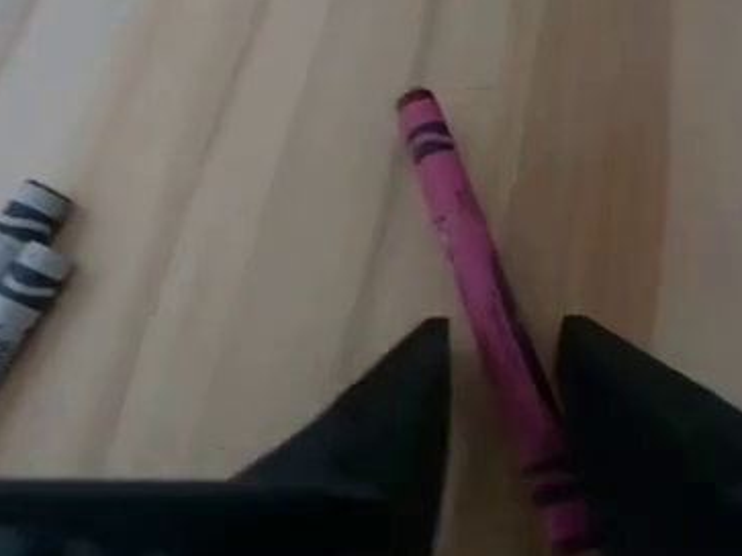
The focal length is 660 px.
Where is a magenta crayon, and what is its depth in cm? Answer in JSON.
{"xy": [509, 362], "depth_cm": 9.7}
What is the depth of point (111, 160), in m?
0.120
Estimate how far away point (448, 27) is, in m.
0.121
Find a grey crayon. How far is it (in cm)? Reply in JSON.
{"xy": [19, 301], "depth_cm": 10.5}
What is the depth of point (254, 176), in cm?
11.6
